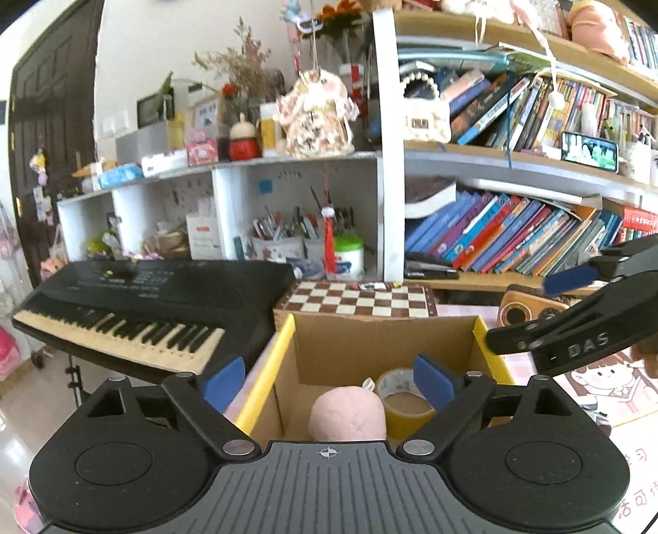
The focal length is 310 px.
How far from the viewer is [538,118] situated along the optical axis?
503 millimetres

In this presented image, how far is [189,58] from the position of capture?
0.75m

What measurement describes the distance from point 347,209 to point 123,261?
694 millimetres

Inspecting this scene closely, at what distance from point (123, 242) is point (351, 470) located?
101.7 cm

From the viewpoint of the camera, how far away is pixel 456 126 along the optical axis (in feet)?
1.78

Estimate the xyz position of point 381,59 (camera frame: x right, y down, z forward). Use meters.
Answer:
(0.095, -0.418, 0.457)

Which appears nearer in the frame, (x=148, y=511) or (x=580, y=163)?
(x=148, y=511)

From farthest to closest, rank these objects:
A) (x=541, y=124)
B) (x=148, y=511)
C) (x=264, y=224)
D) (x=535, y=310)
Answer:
1. (x=264, y=224)
2. (x=541, y=124)
3. (x=535, y=310)
4. (x=148, y=511)

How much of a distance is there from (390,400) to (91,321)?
2.195 ft

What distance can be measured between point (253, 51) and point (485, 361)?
0.81 m

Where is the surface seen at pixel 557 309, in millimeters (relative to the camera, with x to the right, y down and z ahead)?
(388, 44, 419)

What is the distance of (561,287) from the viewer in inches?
8.12

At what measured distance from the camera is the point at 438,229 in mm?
657

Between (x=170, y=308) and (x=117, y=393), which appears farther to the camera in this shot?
(x=170, y=308)

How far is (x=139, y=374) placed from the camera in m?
0.45

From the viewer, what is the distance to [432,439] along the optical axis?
2.42 inches

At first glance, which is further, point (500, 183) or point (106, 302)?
point (106, 302)

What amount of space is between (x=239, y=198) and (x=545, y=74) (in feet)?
2.80

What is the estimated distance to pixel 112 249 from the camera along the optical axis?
87.5 centimetres

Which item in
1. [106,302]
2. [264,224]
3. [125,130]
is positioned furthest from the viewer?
[125,130]

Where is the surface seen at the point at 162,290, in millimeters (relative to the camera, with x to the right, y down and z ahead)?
(-379, 16, 621)

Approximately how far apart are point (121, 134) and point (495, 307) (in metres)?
1.39

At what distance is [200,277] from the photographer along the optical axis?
65.6 centimetres
